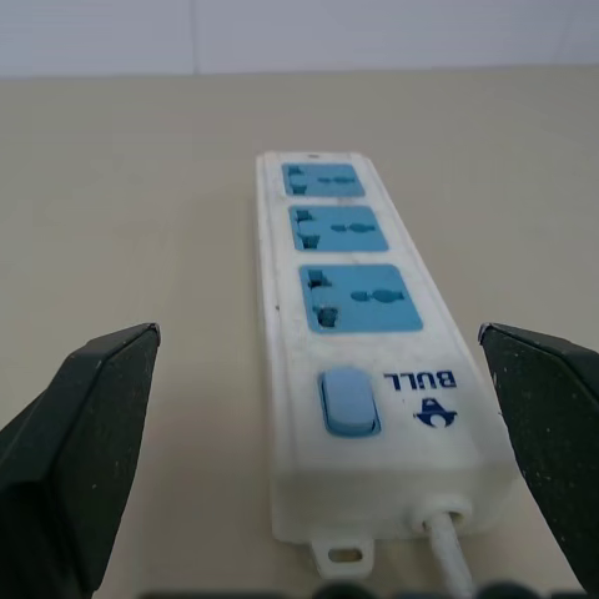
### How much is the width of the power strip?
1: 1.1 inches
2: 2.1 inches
2

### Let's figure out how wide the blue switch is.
0.5 inches

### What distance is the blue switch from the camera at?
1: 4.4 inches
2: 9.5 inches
1

